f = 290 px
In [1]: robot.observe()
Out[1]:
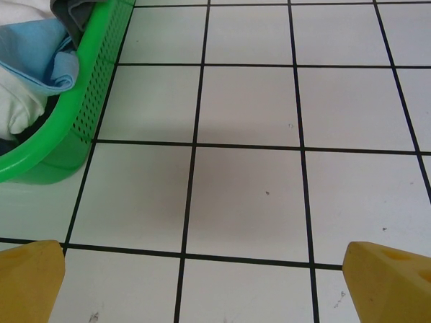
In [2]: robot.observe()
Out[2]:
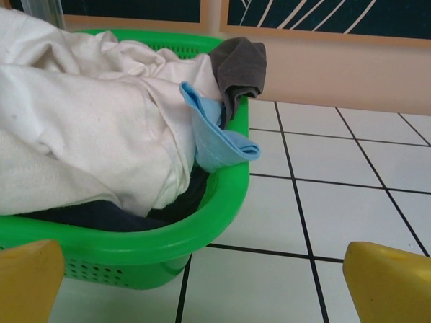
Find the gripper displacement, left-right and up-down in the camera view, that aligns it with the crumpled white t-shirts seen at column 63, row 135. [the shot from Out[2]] 76 millimeters left, 11 millimeters up
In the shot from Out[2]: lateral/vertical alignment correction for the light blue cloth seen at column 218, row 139 9 millimeters right, 11 millimeters up
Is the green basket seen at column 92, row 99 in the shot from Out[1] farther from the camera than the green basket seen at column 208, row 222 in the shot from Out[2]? yes
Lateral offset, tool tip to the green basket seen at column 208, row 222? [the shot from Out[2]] 3 millimeters right
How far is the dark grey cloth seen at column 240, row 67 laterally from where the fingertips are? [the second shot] 29 millimeters right
